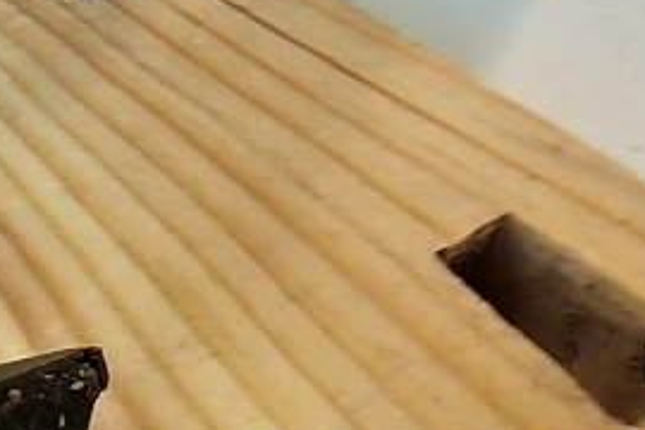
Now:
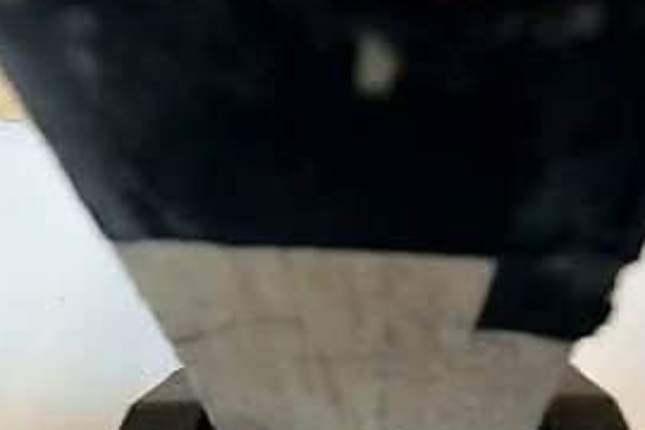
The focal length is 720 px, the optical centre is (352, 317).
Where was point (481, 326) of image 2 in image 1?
moved
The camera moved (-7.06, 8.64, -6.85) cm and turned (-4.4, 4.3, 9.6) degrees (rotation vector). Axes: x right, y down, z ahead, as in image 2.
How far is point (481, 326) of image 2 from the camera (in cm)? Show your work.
In image 1: it moved, so can't triangulate
Estimated depth ≈ 5.1 cm
